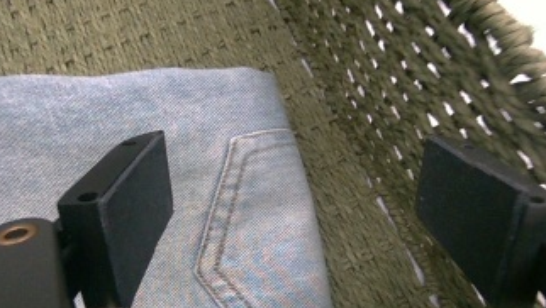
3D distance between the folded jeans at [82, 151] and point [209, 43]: 5 in
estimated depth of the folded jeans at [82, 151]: 5 in
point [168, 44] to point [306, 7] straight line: 3 in
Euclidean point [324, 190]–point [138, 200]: 5 in
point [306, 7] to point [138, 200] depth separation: 5 in
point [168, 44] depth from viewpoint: 9 in
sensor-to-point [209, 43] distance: 9 in
